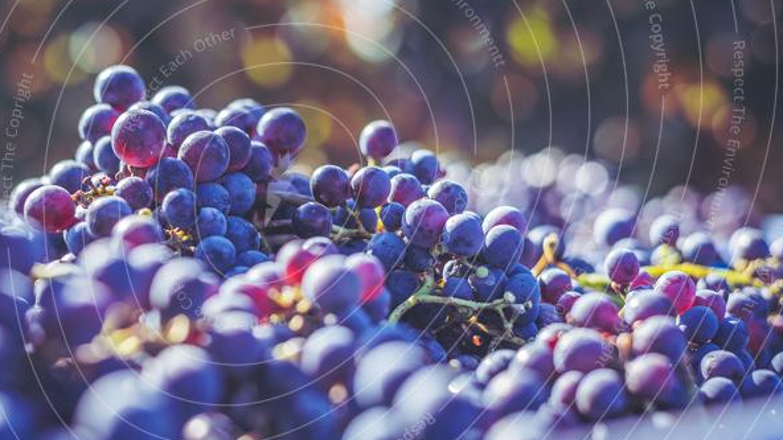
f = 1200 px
How far from the camera would you say the grape seen at (513, 393) is? Answer in metres.
Answer: approx. 0.281 metres
In the actual world, the grape stem seen at (456, 304) is how far from the purple grape seen at (332, 284)? Answer in metres.
Answer: approx. 0.040 metres
the depth at the purple grape seen at (332, 284)? Answer in metres.
Answer: approx. 0.285 metres
